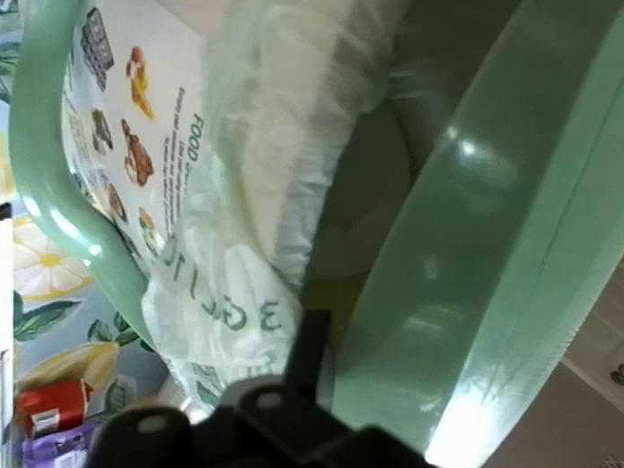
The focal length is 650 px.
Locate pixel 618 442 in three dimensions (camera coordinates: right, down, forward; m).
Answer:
(0.997, 0.683, 2.012)

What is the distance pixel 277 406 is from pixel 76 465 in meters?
0.457

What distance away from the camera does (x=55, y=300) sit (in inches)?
17.43

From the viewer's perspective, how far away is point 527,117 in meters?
0.124

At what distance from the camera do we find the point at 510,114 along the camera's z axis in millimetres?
125

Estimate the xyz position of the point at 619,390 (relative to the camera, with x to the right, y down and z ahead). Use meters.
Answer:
(1.100, 0.560, 2.209)

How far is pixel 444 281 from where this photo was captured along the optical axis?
0.446 feet

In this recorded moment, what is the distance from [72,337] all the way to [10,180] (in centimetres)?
14.7

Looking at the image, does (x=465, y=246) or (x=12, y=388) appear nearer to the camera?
(x=465, y=246)

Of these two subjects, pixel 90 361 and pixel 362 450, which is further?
pixel 90 361

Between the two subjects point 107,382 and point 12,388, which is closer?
point 12,388

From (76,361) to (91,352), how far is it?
1.1 centimetres

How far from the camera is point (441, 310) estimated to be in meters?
0.138

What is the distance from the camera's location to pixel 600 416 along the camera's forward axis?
2.101 m

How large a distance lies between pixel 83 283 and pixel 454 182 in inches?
14.40

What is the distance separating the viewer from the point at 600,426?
2070 mm

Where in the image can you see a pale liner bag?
(223, 299)

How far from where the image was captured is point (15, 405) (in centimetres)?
47.3
